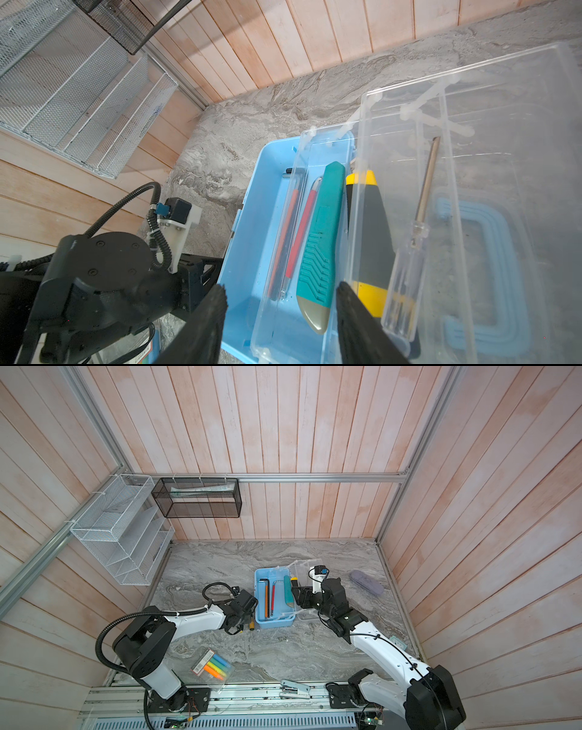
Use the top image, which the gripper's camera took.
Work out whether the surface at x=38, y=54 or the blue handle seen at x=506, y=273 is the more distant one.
the surface at x=38, y=54

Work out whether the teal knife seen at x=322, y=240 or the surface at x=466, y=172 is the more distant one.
the surface at x=466, y=172

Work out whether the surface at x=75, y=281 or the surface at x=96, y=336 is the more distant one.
the surface at x=96, y=336

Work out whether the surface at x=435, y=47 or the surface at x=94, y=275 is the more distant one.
the surface at x=435, y=47

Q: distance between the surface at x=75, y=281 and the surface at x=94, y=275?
1.2 centimeters

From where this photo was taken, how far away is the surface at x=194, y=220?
30.6 centimeters

